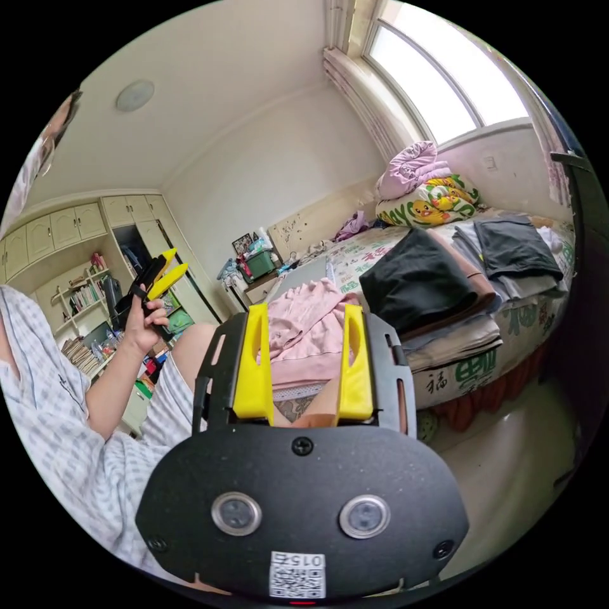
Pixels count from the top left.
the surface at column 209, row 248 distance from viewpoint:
278 centimetres
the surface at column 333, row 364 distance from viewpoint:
47 centimetres
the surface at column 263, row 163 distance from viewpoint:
209 centimetres
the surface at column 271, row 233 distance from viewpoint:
254 centimetres
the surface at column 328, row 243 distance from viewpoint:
216 centimetres
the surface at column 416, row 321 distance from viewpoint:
34 centimetres
